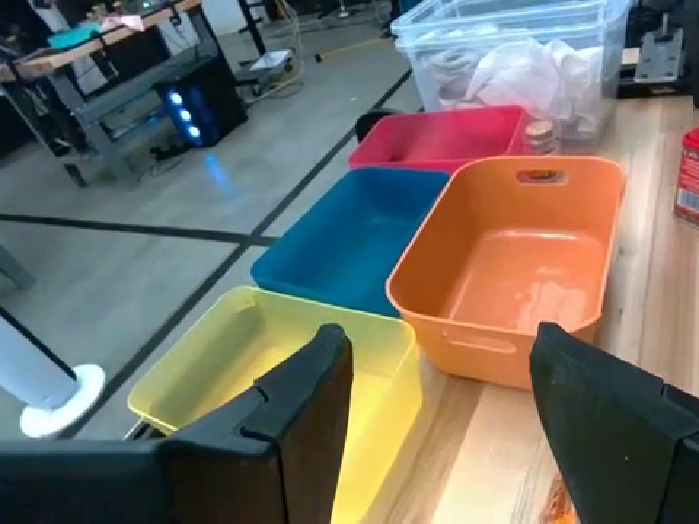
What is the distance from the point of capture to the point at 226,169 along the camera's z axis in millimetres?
3118

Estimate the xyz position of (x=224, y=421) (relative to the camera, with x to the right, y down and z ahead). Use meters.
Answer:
(-0.016, 0.021, 0.065)

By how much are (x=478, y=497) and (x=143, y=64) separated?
3866 mm

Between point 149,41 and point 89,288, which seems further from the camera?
point 149,41

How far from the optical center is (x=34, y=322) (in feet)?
7.616

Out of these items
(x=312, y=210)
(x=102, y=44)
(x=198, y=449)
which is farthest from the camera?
(x=102, y=44)

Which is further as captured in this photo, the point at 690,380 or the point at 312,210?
the point at 312,210

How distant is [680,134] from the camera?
0.509 metres

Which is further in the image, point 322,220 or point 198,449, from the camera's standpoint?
point 322,220

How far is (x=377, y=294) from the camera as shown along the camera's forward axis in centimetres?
45.7

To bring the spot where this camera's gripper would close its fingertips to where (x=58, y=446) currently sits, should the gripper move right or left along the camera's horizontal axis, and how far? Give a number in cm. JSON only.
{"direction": "left", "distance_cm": 4.3}

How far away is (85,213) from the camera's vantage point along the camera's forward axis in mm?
3220

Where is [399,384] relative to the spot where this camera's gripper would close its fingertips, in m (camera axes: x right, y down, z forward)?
(0.012, 0.061, 0.199)

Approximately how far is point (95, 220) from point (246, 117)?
1392 mm

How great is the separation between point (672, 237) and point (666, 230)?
0.037 feet

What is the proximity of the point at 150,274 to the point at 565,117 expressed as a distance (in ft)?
7.160

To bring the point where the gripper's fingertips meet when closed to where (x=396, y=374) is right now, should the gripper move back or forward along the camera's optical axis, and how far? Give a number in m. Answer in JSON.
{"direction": "forward", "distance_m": 0.192}

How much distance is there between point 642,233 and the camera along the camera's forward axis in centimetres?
41.0

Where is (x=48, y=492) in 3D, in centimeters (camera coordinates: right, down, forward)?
(-2.3, 1.8, 3.8)

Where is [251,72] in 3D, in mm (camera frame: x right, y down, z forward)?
(-830, -1626, 4140)

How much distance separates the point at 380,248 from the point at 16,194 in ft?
14.292

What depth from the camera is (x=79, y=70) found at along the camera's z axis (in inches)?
129.71

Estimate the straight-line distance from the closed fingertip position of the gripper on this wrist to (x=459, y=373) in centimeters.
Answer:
25.4

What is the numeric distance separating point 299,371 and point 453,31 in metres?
0.556

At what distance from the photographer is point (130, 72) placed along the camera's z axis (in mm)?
3447

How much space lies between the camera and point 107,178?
363.9 centimetres

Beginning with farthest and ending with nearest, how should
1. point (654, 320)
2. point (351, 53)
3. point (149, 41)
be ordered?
point (351, 53)
point (149, 41)
point (654, 320)
